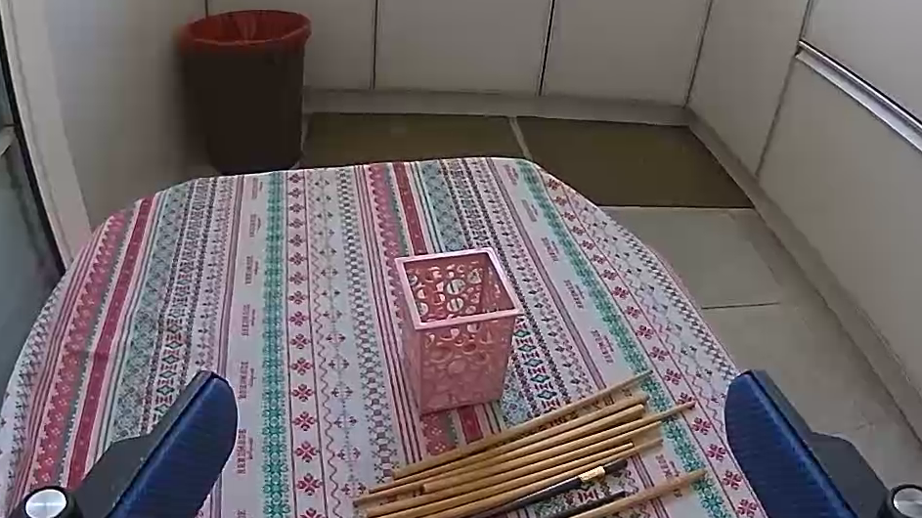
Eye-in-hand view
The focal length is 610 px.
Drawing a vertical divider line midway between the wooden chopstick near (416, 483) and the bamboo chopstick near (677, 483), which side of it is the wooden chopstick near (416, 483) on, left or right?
left
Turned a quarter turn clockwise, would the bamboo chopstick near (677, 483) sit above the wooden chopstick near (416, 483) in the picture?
no
